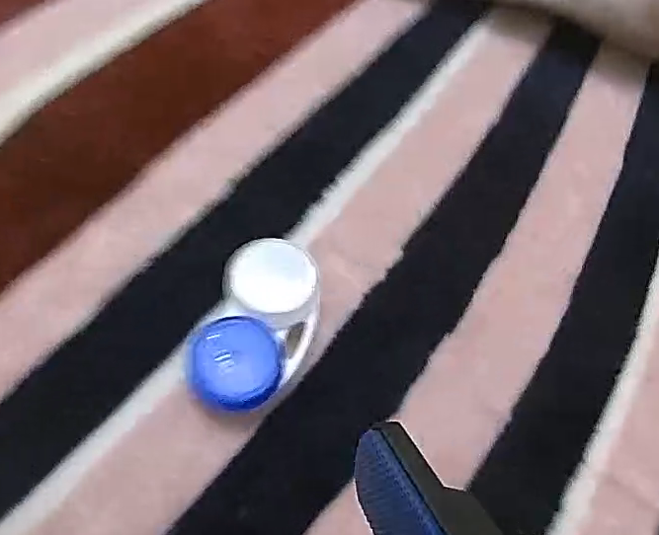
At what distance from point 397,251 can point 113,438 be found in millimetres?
122

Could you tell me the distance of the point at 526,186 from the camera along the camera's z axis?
0.26m

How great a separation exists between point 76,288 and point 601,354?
0.20 m

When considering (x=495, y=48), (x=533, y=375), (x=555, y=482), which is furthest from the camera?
(x=495, y=48)

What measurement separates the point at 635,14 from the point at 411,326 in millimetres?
233

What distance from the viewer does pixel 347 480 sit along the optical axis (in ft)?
0.59

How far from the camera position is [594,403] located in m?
0.20

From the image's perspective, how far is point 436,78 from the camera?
11.69 inches

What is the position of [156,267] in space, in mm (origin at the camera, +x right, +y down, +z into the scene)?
(-62, 0, 214)

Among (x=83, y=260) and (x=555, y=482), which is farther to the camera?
(x=83, y=260)

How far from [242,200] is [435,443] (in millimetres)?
117

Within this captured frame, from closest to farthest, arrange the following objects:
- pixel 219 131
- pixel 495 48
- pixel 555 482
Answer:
pixel 555 482
pixel 219 131
pixel 495 48

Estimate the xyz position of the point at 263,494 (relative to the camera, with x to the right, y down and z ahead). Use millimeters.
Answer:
(-17, 68, 175)

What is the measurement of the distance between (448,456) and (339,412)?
0.127 feet

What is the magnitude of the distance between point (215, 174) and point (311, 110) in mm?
59

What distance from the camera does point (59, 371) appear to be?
18.6 centimetres

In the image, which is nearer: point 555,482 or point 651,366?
point 555,482

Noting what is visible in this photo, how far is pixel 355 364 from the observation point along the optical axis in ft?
0.66

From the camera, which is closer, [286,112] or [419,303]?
[419,303]

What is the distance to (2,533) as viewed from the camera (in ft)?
0.50

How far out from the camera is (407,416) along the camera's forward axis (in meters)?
0.19

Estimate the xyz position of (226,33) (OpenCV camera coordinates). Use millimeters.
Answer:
(-50, -124, 304)

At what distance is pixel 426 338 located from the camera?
21.1 centimetres
